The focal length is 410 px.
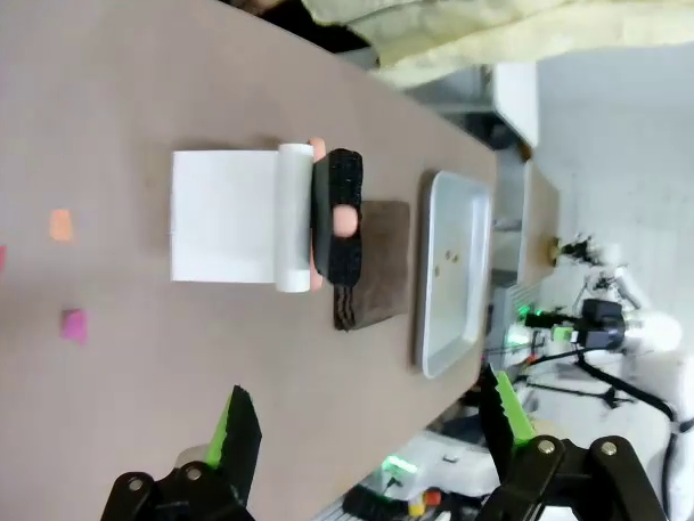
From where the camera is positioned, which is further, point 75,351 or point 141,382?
point 141,382

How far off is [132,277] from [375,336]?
0.371 metres

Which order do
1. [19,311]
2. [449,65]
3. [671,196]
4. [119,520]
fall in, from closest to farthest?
[119,520]
[19,311]
[449,65]
[671,196]

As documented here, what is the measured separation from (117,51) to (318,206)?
194 mm

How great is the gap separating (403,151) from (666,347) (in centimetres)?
58.5

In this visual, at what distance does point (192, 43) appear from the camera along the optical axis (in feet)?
0.970

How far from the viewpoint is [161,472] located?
30.4 cm

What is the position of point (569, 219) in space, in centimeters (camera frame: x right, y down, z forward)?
(212.8, -42.0, 355.8)

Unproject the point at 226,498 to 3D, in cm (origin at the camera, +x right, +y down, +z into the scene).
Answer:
(-3.0, 5.7, 8.4)

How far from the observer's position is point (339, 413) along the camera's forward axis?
519 mm

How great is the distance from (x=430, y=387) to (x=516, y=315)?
4.930 feet

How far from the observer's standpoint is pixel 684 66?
7.930 feet

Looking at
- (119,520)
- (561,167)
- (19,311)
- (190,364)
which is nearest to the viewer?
(119,520)

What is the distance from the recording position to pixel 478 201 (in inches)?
34.18

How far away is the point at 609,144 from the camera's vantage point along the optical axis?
10.880ft

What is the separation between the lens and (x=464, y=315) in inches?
34.68

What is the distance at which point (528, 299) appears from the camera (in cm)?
230.9

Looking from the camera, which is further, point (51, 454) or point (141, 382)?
point (141, 382)

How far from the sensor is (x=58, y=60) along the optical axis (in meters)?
0.208

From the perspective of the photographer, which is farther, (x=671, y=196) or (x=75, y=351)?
(x=671, y=196)

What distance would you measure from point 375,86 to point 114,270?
0.404 m

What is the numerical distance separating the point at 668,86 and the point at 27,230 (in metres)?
4.286

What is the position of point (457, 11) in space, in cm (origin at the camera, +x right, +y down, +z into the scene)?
(13.6, -31.6, 44.3)
